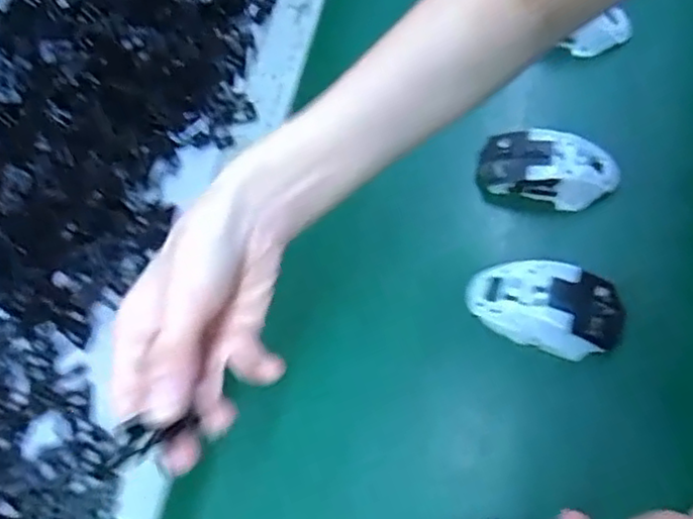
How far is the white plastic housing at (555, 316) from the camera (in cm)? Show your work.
Edges: (469, 280), (623, 330)
Real span: about 12.6 cm
Span in the image = sqrt((623 - 469)^2 + (330 - 280)^2) = 162 px
Focal length: about 680 px
Depth = focal length * real span / span in the image = 680 * 12.6 / 162 = 52.9 cm
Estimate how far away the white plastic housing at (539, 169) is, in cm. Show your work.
Edges: (480, 151), (618, 185)
Real span: about 12.2 cm
Span in the image = sqrt((618 - 480)^2 + (185 - 151)^2) = 142 px
Depth = focal length * real span / span in the image = 680 * 12.2 / 142 = 58.4 cm
